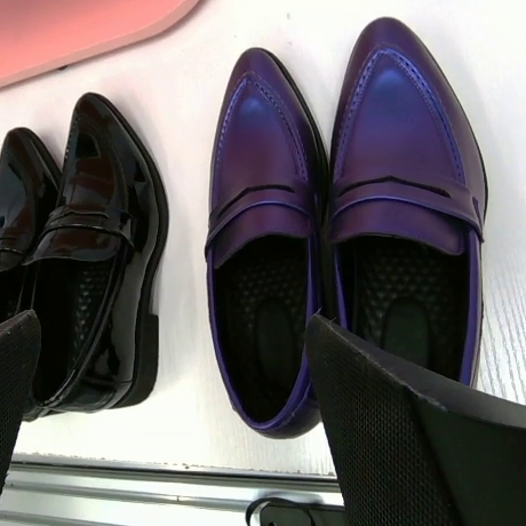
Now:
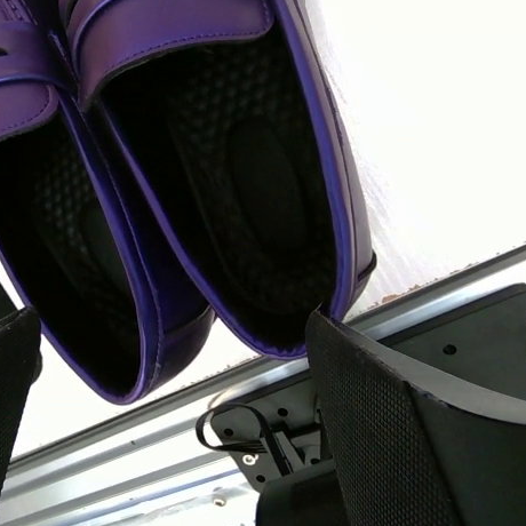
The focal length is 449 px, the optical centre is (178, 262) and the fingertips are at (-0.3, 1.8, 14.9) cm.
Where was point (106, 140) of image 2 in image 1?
[325, 265]
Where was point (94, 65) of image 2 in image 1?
[350, 224]
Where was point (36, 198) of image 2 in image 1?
[235, 276]
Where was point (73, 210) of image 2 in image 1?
[256, 297]
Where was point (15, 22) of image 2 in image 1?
[301, 178]
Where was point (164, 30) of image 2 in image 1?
[405, 227]
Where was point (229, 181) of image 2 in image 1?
[379, 331]
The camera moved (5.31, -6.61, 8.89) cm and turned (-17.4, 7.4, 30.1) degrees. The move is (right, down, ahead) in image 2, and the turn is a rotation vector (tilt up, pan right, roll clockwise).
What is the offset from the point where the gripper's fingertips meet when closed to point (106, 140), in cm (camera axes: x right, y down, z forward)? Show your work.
Same point in image 1: (325, 265)
Lens distortion: small
Corrected for the turn = (325, 265) rotated by (17.4, -7.4, -30.1) degrees = (218, 69)
Disparity in x = 218 - 106 = 112 px
Pixels from centre = 218 - 178 = 40 px
Depth = (focal length * move right - pixels from centre * move ahead) / disparity = (449 * 5.31 - 40 * 8.89) / 112 = (2384.19 - 355.6) / 112 = 2028.59 / 112 = 18.1 cm
Right of the camera = (x - centre x) * depth / focal length = (106 - 178) * 18.1 / 449 = -2.9 cm
Down from the camera = (y - centre y) * depth / focal length = (140 - 262) * 18.1 / 449 = -4.9 cm
From the fingertips = (right, down, depth) - fingertips = (-2.9, -4.9, 18.1) - (-0.3, 1.8, 14.9) = (-2.6, -6.7, 3.2) cm
If I closed now, would that point be between the fingertips? no
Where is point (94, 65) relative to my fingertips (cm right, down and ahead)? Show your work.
Same point in image 1: (350, 224)
Lens distortion: small
Corrected for the turn = (350, 224) rotated by (17.4, -7.4, -30.1) degrees = (221, 14)
Disparity in x = 221 - 94 = 127 px
Pixels from centre = 221 - 178 = 43 px
Depth = (focal length * move right - pixels from centre * move ahead) / disparity = (449 * 5.31 - 43 * 8.89) / 127 = (2384.19 - 382.27) / 127 = 2001.92 / 127 = 15.8 cm
Right of the camera = (x - centre x) * depth / focal length = (94 - 178) * 15.8 / 449 = -3.0 cm
Down from the camera = (y - centre y) * depth / focal length = (65 - 262) * 15.8 / 449 = -6.9 cm
From the fingertips = (right, down, depth) - fingertips = (-3.0, -6.9, 15.8) - (-0.3, 1.8, 14.9) = (-2.7, -8.7, 0.9) cm
If I closed now, would that point be between the fingertips? no
